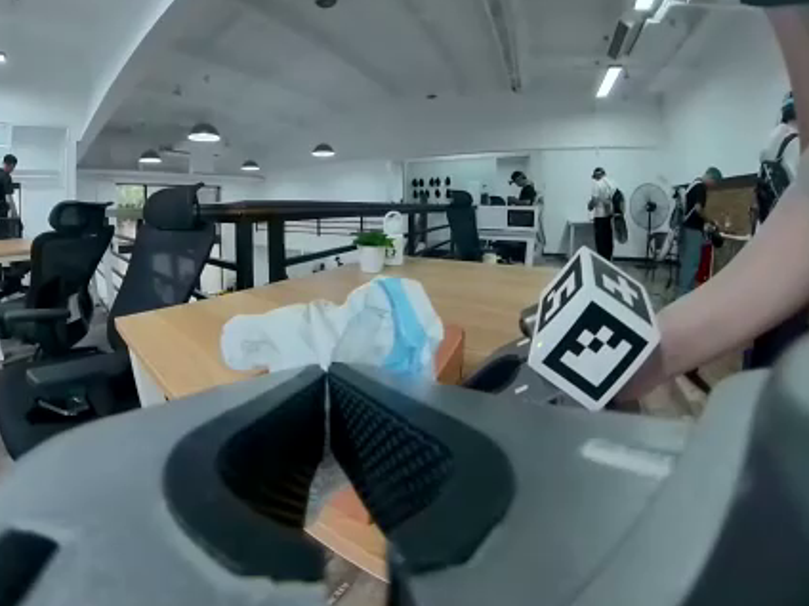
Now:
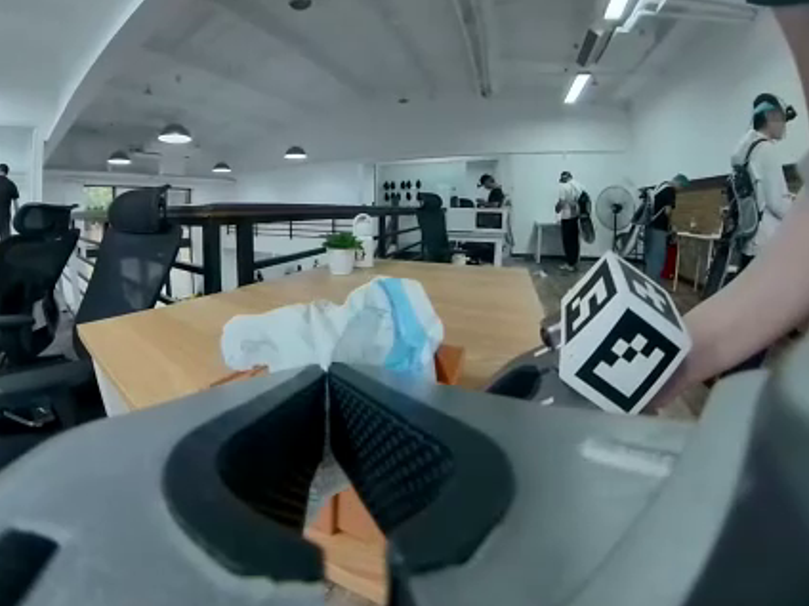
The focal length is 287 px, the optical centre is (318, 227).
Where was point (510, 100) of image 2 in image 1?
[541, 94]
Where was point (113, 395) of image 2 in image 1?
[149, 385]
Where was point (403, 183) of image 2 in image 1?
[432, 181]
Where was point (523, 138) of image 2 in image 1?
[555, 134]
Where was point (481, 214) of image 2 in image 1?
[513, 212]
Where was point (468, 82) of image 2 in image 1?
[498, 77]
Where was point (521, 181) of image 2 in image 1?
[553, 179]
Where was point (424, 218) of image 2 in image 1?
[454, 215]
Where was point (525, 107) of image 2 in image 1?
[556, 102]
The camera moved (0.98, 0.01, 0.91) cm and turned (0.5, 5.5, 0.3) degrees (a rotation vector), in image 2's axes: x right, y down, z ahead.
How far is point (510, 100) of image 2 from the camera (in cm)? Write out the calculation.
Same point in image 1: (541, 94)
Lens distortion: too large to triangulate
Depth ≈ 467.5 cm
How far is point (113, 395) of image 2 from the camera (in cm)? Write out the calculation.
Same point in image 1: (149, 385)
Lens distortion: too large to triangulate
Depth ≈ 46.2 cm
